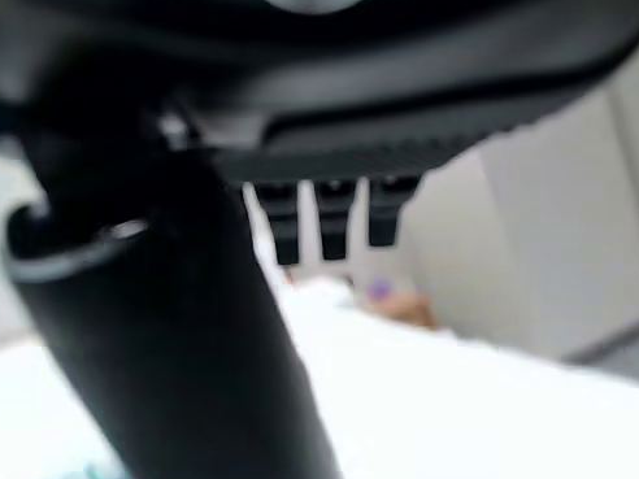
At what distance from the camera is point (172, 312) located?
0.208ft

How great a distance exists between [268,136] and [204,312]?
1.21 inches

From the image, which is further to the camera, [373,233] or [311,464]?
[373,233]

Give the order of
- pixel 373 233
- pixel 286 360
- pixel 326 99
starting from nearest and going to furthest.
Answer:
pixel 326 99 < pixel 286 360 < pixel 373 233

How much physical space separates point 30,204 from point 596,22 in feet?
0.266

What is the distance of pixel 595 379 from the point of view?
340 mm

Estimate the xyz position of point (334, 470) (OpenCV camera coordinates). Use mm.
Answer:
(4, 56, 93)

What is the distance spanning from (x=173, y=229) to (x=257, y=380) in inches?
1.29

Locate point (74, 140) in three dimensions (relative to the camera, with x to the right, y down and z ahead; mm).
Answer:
(-35, -14, 58)

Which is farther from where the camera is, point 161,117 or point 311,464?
point 311,464

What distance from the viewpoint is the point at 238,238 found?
7.1 cm

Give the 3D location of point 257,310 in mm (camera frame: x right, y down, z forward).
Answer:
(-12, 14, 74)

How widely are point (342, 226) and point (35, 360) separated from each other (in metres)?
1.517

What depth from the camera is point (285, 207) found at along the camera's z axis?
5.71 inches

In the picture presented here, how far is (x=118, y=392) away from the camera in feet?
0.217

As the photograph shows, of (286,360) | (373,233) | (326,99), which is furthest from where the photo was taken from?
(373,233)

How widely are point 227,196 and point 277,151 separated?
12 millimetres

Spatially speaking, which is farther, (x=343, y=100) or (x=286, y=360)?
(x=286, y=360)

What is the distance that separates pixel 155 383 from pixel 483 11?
0.233 ft

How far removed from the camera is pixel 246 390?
0.072 m

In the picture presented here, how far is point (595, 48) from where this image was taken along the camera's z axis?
4.8 centimetres

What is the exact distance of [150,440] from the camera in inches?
2.77

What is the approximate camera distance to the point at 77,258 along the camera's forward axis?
0.058m
